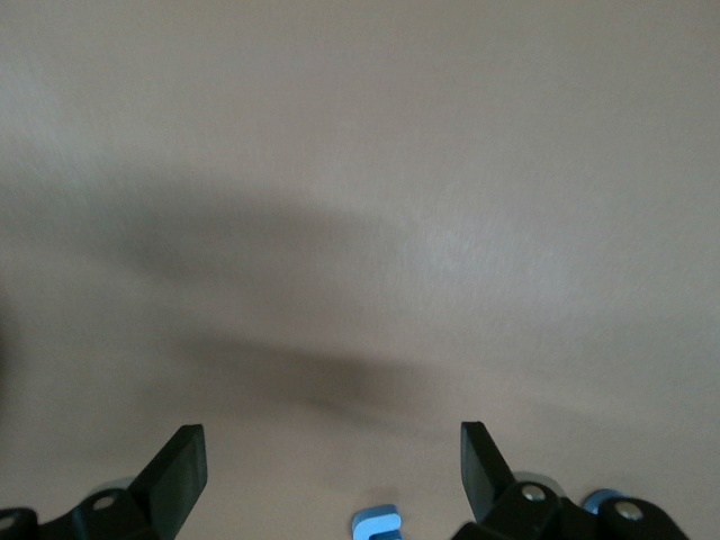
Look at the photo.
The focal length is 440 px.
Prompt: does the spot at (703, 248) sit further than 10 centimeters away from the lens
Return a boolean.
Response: true

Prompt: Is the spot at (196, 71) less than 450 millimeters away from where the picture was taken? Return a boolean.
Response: true

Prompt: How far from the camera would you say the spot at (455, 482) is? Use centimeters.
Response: 21.8 centimeters

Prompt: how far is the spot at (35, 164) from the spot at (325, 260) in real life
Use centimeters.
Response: 13.8 centimeters

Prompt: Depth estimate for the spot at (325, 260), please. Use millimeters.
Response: 204 millimeters

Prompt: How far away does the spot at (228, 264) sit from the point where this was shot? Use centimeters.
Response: 20.2 centimeters

